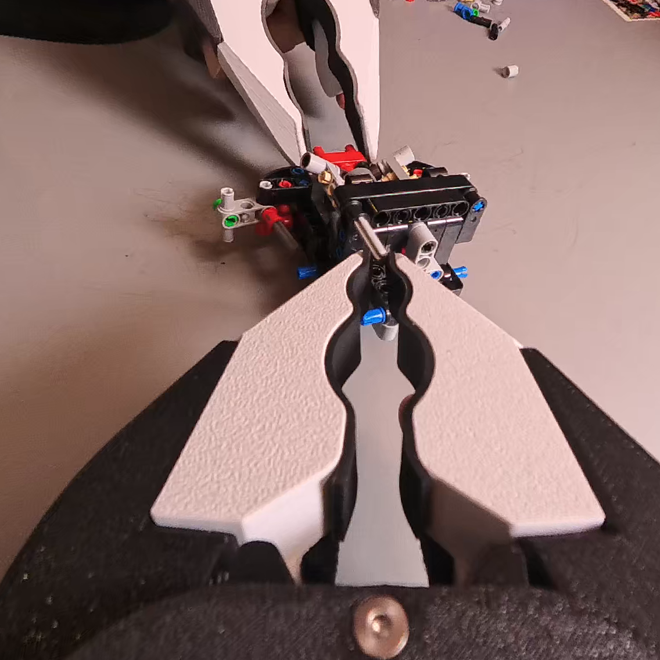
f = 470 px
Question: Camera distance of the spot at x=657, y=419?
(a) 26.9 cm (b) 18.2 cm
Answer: b

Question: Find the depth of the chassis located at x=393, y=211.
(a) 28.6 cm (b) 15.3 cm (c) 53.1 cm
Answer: b

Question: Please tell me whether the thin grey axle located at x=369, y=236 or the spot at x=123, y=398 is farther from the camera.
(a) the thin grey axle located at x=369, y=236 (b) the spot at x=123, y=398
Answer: b

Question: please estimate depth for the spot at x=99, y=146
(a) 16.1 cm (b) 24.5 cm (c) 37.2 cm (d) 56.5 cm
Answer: b

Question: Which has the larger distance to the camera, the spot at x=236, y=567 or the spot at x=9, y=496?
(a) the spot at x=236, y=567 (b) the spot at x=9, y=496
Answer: b

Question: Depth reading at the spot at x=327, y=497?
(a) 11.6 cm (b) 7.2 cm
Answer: b

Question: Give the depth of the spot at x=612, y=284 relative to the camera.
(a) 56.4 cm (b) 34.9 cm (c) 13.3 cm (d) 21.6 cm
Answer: d

